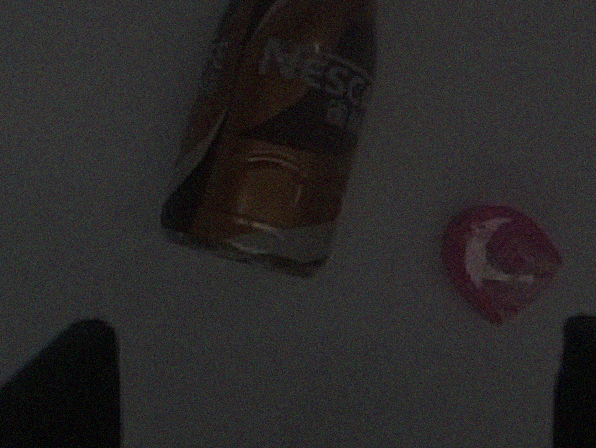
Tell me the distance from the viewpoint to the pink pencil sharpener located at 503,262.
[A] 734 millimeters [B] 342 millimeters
B

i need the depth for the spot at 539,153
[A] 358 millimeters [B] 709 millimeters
A

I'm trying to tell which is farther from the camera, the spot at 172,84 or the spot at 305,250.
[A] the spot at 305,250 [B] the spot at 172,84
B

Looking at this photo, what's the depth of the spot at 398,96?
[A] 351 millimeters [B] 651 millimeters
A

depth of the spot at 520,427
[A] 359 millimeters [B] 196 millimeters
A

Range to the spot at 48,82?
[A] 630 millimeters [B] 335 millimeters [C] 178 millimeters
B

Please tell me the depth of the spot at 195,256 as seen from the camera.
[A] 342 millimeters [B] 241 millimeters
A

